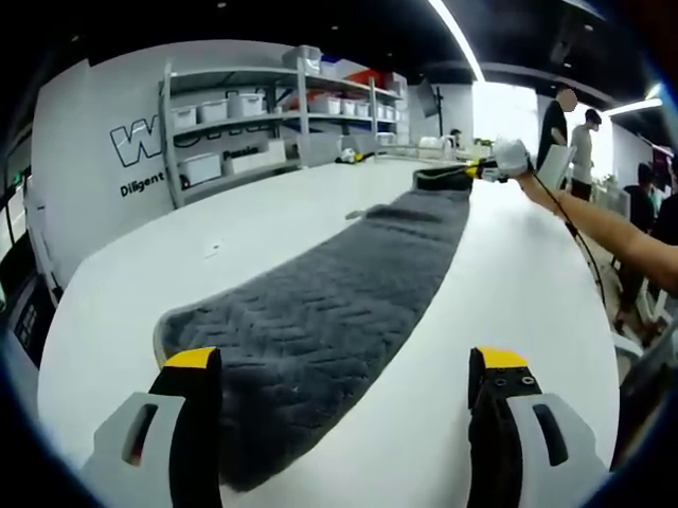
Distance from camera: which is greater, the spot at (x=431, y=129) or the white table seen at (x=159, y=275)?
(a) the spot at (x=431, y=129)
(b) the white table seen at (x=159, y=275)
a
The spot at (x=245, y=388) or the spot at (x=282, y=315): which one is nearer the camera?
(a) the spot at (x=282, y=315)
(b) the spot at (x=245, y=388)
b
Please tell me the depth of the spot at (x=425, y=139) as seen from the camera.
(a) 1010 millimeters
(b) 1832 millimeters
a
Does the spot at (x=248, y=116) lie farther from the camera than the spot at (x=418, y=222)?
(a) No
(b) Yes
b
